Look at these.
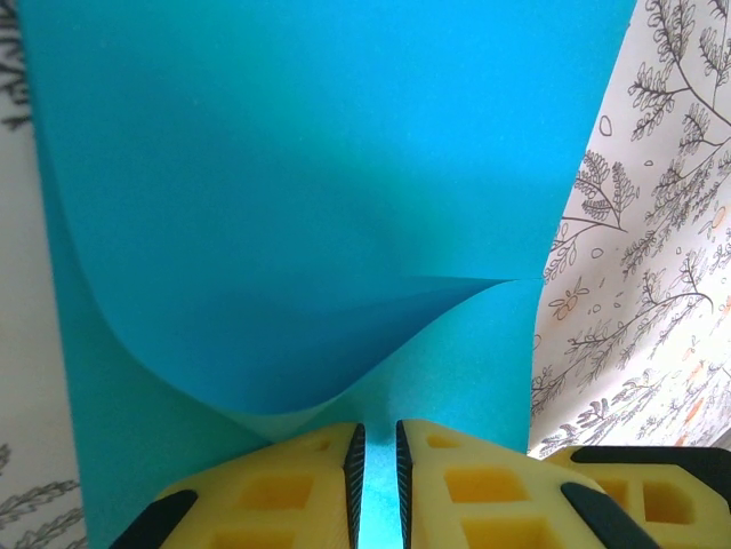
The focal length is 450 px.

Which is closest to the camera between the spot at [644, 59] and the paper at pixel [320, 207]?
That would be the paper at pixel [320, 207].

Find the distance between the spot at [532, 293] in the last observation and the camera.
Approximately 0.105 m.

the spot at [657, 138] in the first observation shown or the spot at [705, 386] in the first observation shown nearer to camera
Pretty sure it's the spot at [657, 138] in the first observation shown.

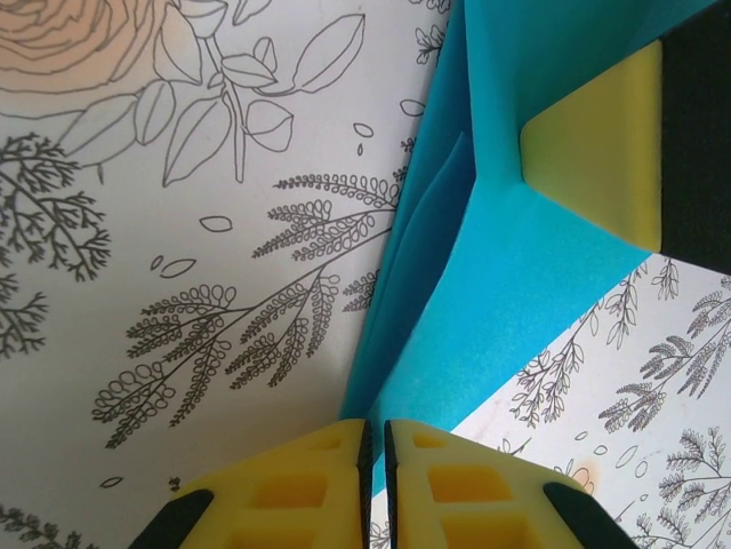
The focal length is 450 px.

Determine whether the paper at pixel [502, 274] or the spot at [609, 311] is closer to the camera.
The paper at pixel [502, 274] is closer.

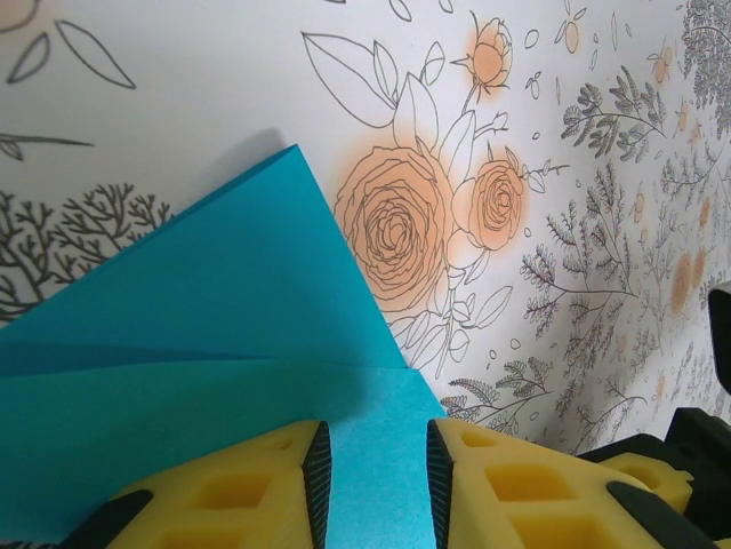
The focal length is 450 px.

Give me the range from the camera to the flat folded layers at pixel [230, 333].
Maybe 0.075 m.

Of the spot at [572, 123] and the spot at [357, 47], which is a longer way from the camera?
Looks like the spot at [572, 123].

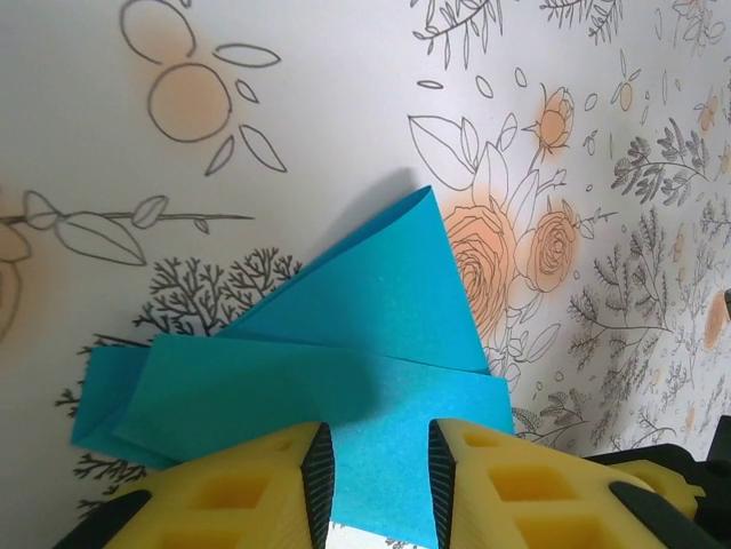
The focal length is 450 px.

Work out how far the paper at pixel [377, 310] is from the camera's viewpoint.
Looks like 0.096 m.

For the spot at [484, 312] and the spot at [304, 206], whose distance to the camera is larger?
The spot at [484, 312] is the farther one.

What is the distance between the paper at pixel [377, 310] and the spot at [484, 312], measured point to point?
I get 0.042 m.

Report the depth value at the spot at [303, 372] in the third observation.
It's 0.086 m away.

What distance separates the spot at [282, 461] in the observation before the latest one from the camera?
That's 0.071 m.

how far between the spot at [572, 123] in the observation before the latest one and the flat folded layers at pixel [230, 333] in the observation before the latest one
Close to 0.136 m.

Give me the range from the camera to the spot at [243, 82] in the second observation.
0.079 m, roughly.

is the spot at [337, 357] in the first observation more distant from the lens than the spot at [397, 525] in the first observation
No

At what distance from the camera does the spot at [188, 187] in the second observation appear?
Around 0.077 m.

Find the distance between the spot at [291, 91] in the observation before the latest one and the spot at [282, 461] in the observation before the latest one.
0.064 m or so.

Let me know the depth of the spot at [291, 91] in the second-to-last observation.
Its depth is about 0.080 m.

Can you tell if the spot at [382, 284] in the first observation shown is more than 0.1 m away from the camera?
No

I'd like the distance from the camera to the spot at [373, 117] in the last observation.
It's roughly 0.089 m from the lens.

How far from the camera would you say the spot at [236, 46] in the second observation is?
Around 0.078 m.

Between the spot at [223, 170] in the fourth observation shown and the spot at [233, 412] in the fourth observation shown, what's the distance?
Close to 0.042 m.

